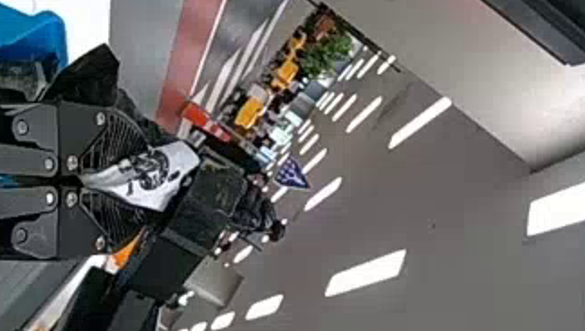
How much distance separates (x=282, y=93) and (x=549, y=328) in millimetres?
6257

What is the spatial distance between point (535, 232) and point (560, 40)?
48.48 inches

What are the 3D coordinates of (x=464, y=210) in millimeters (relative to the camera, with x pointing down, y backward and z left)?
(339, -2963, -1278)

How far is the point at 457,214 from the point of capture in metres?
3.011

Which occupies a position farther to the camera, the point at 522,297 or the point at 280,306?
the point at 280,306

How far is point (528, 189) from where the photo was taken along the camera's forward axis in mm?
2586

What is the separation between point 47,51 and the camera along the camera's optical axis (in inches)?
18.21

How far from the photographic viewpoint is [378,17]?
2.396 m

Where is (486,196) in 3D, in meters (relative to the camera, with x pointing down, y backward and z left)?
(0.224, -2.877, -1.393)

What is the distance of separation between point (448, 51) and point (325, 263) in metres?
2.704

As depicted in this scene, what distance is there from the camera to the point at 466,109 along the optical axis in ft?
8.467

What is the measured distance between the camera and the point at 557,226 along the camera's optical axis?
2170 mm

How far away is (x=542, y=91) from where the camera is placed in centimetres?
230.0

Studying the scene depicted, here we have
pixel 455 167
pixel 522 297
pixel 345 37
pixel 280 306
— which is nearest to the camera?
pixel 522 297

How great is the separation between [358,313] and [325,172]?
326.8 centimetres

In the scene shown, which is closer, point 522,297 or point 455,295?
point 522,297

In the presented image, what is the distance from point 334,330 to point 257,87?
16.270 ft

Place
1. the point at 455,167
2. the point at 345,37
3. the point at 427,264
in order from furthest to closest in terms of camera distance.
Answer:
the point at 345,37 > the point at 455,167 > the point at 427,264

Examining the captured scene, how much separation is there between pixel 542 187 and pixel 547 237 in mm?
436

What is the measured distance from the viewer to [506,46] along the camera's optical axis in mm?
2208

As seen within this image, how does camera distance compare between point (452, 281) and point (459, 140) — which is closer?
point (452, 281)

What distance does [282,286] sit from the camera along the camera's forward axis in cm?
489.5

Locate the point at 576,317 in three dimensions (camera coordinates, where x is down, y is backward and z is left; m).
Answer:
(0.662, -1.728, -1.233)
